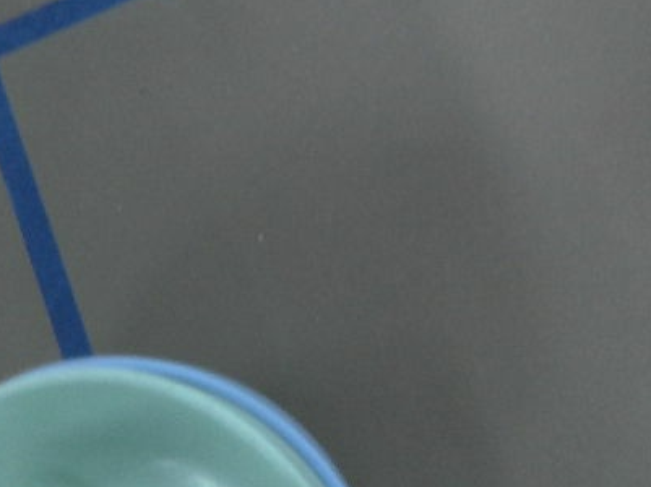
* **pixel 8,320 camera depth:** 27.1 centimeters
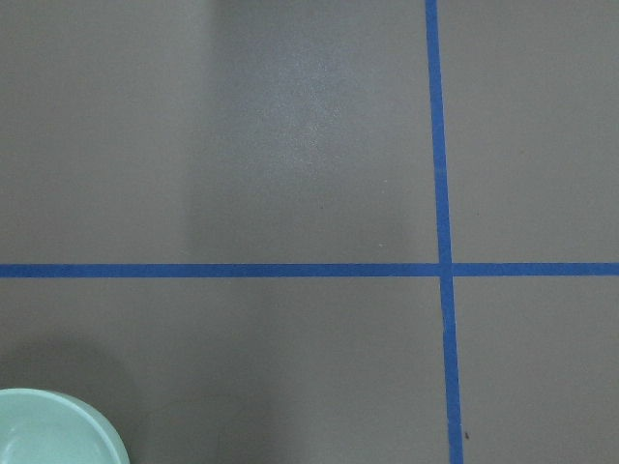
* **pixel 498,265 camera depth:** 34.5 centimeters
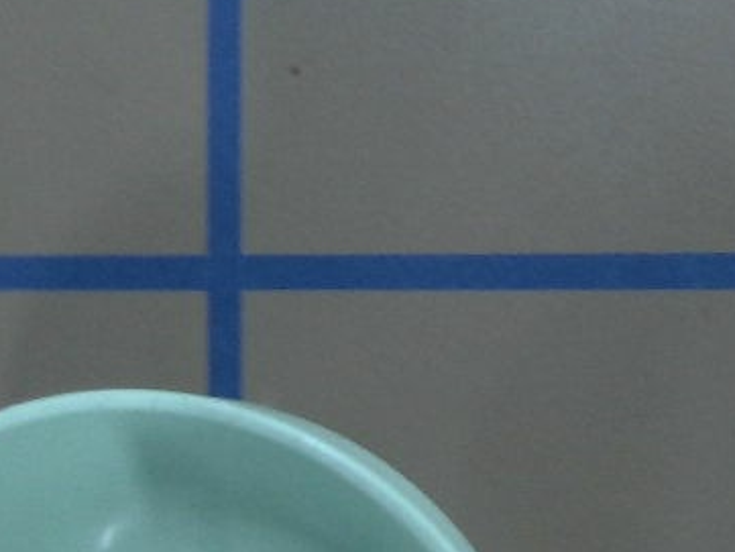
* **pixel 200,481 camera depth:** 20.2 centimeters
